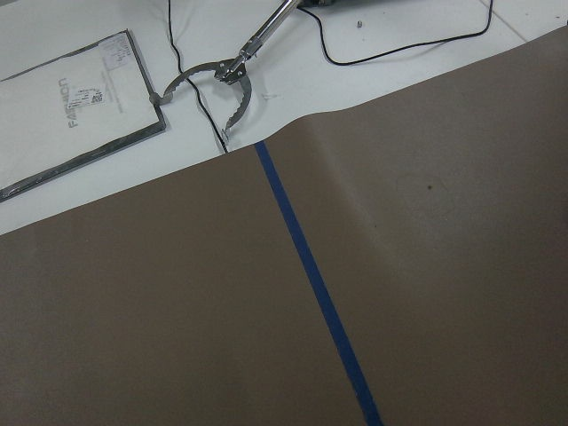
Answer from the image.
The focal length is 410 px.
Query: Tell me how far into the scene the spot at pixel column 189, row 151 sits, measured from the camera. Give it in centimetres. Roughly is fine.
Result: 56 centimeters.
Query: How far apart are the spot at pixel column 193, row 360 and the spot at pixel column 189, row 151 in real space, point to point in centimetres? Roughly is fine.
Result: Straight line: 32 centimeters.
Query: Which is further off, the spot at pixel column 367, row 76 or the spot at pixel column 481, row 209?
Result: The spot at pixel column 367, row 76 is deeper.
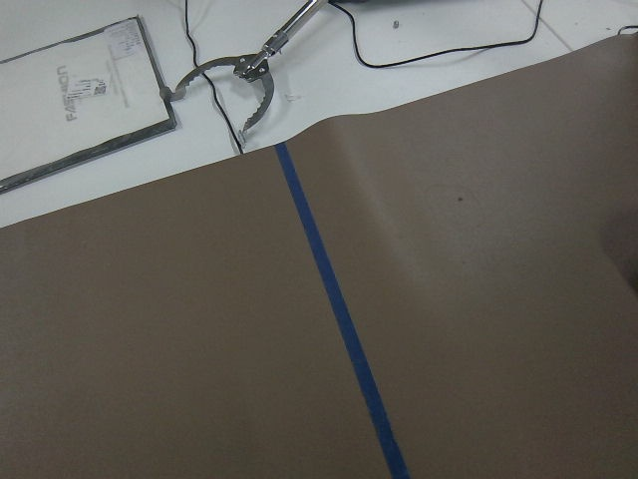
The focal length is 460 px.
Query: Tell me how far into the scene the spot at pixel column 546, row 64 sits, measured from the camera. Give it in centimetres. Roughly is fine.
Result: 44 centimeters.
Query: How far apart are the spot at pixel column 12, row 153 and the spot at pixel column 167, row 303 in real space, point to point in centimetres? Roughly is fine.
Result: Straight line: 41 centimeters.
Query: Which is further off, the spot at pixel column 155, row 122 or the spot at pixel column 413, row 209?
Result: The spot at pixel column 155, row 122 is deeper.
